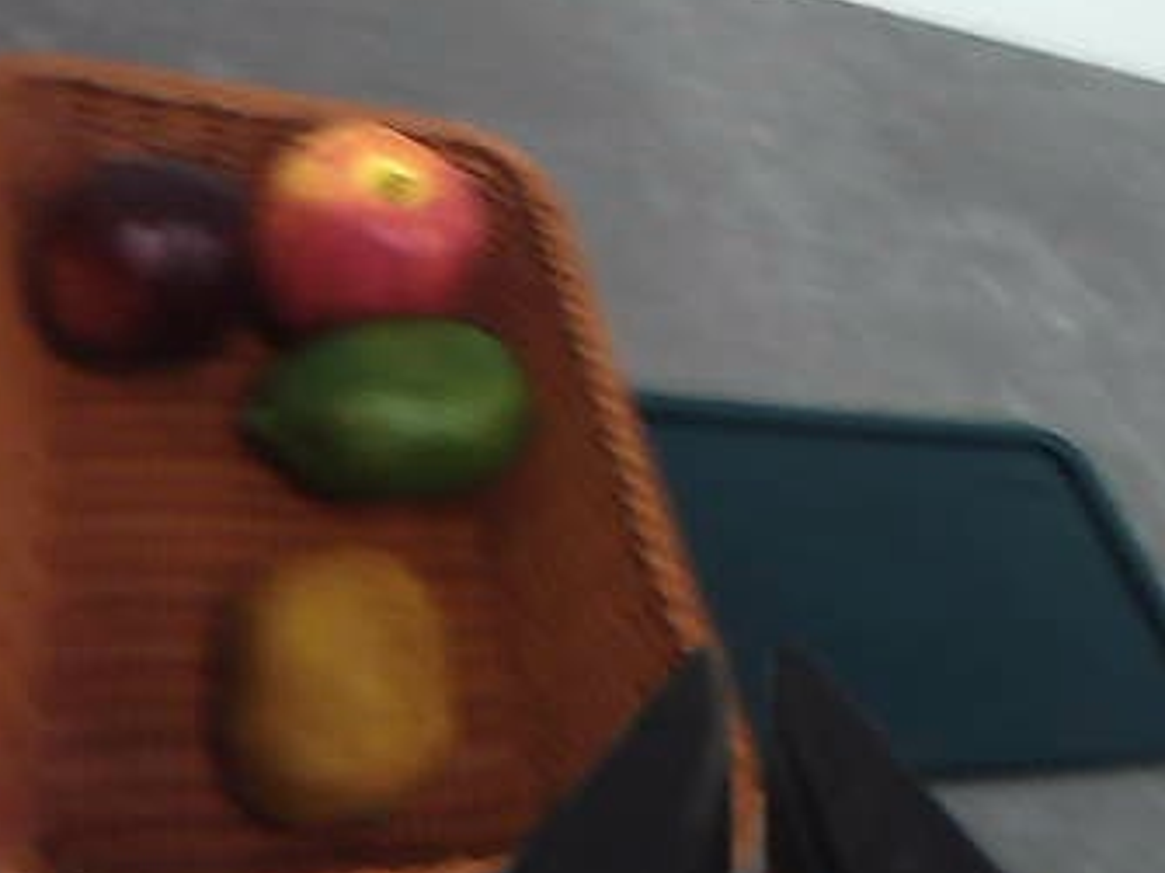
Grasp planning: width of the yellowish fruit at x=342, y=686? Report lengths in cm. Tell me briefly.
Around 5.8 cm, I'd say.

closer to camera: the plate at x=926, y=586 or the yellowish fruit at x=342, y=686? Tell me briefly.
the yellowish fruit

What is the direct line distance between the plate at x=926, y=586 and the yellowish fruit at x=342, y=686? Report lengths in cm. Tell me briefly.
26.7 cm or so.

